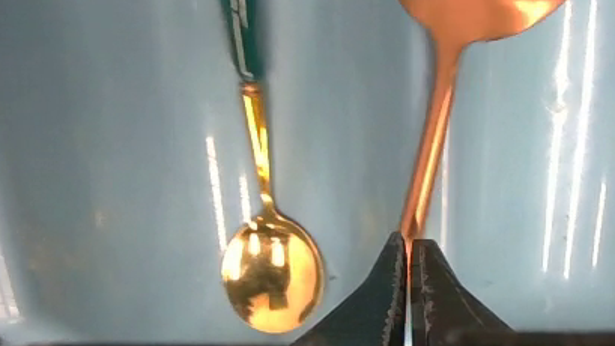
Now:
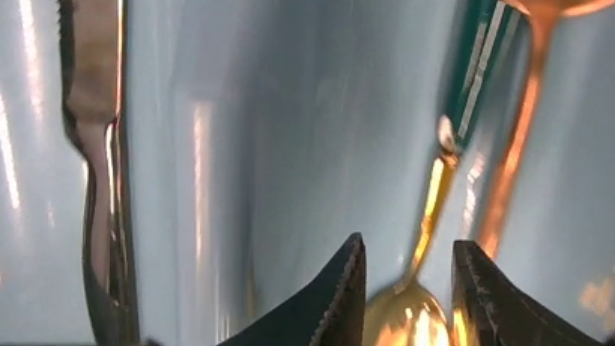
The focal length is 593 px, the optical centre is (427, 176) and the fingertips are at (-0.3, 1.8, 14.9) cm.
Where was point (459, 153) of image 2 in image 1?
[254, 83]
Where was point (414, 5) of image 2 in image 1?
out of view
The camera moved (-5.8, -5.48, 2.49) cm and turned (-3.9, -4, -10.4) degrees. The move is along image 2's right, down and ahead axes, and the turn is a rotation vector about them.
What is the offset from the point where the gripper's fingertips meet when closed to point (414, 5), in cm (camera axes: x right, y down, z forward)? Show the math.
Match in image 1: out of view, so can't triangulate
Depth by eye: about 16.2 cm
Right of the camera = (x - centre x) * depth / focal length = (414 - 427) * 16.2 / 593 = -0.4 cm
Down from the camera = (y - centre y) * depth / focal length = (5 - 176) * 16.2 / 593 = -4.7 cm
Offset = (right, down, depth) - fingertips = (-0.4, -4.7, 16.2) - (-0.3, 1.8, 14.9) = (-0.1, -6.5, 1.3) cm
If I closed now, would that point be between the fingertips? no
